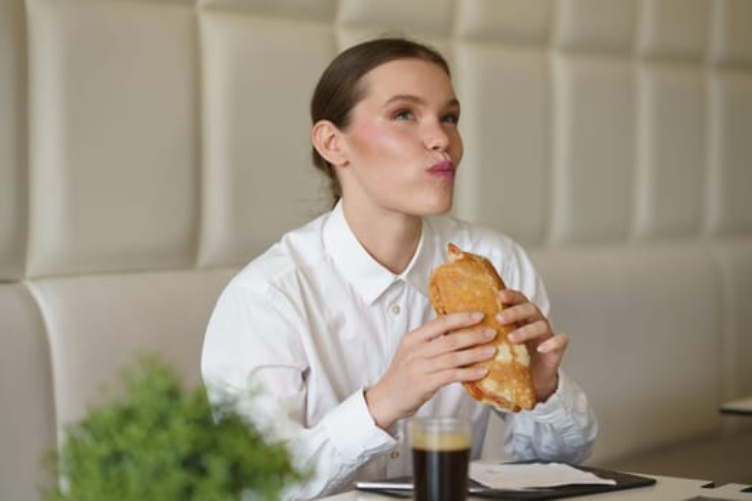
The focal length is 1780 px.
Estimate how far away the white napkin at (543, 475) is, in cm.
247.0
